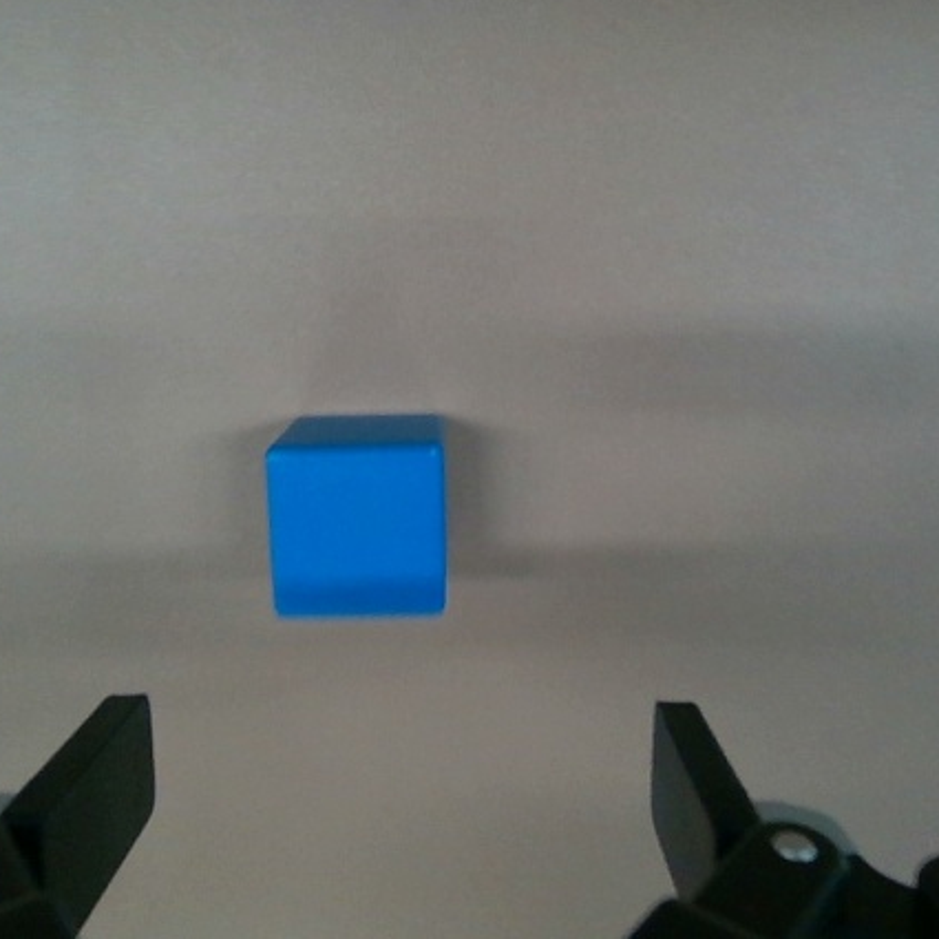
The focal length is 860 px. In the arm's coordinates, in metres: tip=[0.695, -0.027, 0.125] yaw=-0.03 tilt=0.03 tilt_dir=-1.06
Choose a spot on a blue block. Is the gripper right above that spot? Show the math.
Blue block: pixel (356, 518)
Where the gripper would land: (421, 583)
Gap right in the picture: about -0.018 m
Gap up in the picture: about 0.019 m
Picture right, in the arm's axes = (cos(yaw), sin(yaw)) = (cos(-0.03), sin(-0.03)) = (1.000, -0.030)
Picture up, in the arm's axes = (-sin(yaw), cos(yaw)) = (0.030, 1.000)
Move = gap right * picture right + gap up * picture up = -0.018 * (1.000, -0.030) + 0.019 * (0.030, 1.000) = (-0.017, 0.020) m
New position = tip + move = (0.695, -0.027) + (-0.017, 0.020) = (0.678, -0.007) m
Length of the move = sqrt((-0.017)^2 + 0.020^2) = 0.026 m
Lined up (within 0.02 m)? 0.026 >= 0.02, so no
